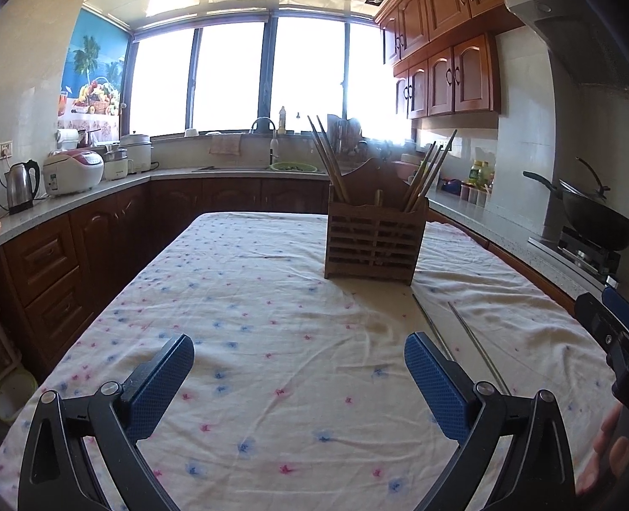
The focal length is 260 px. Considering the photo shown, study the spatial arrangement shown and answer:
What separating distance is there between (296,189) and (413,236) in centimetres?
114.6

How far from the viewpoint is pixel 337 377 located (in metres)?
0.211

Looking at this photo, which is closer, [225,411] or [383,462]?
[383,462]

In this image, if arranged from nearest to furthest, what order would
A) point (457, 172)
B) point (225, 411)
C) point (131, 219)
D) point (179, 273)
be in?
point (225, 411) → point (179, 273) → point (131, 219) → point (457, 172)

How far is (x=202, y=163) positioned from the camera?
178.2cm

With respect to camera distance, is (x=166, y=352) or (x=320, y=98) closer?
(x=166, y=352)

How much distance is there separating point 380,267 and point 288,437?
0.922ft

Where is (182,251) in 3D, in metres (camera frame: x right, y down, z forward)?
(-0.240, -0.007, 0.428)

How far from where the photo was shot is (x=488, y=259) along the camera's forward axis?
0.529m

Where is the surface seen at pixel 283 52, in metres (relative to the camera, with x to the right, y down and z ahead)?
(-0.226, -1.717, 1.673)

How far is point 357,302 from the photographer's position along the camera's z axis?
0.327m

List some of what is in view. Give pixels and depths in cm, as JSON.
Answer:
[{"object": "wooden utensil holder", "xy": [375, 245], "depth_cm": 36.9}]

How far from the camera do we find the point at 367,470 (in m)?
0.127

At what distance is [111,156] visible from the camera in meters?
1.122

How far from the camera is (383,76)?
5.912 ft

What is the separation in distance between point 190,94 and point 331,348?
2.320 metres

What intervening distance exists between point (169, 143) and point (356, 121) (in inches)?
58.00

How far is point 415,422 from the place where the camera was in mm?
164
